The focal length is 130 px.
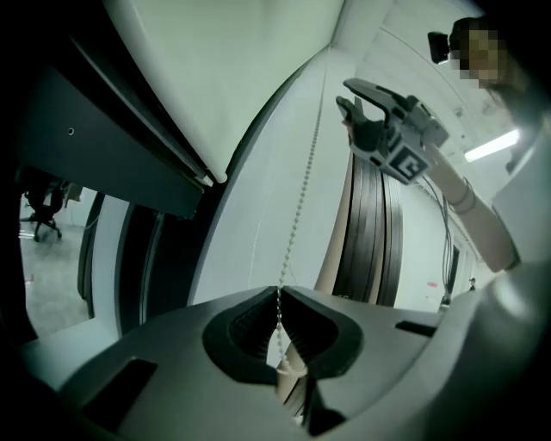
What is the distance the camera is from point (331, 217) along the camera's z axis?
0.957 feet

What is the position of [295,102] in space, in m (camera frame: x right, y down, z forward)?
(0.062, -0.377, 0.321)

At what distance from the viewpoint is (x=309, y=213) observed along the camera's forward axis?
285 mm

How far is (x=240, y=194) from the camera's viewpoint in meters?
0.27

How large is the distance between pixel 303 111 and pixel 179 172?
0.38 meters

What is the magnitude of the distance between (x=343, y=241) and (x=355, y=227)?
7.7cm

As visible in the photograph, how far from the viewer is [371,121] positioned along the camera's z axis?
15.3 cm

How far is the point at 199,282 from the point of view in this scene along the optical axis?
239mm

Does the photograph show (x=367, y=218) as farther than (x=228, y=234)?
Yes

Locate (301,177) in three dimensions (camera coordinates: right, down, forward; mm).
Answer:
(60, -105, 294)

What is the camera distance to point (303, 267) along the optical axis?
27.0cm

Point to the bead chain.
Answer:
(297, 219)

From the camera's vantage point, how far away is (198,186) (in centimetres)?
21.8

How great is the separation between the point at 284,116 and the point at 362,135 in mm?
244

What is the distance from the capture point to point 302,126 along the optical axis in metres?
0.31

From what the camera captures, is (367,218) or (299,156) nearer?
(299,156)

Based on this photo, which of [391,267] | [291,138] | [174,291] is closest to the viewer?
[174,291]

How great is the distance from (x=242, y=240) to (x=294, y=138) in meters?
0.28
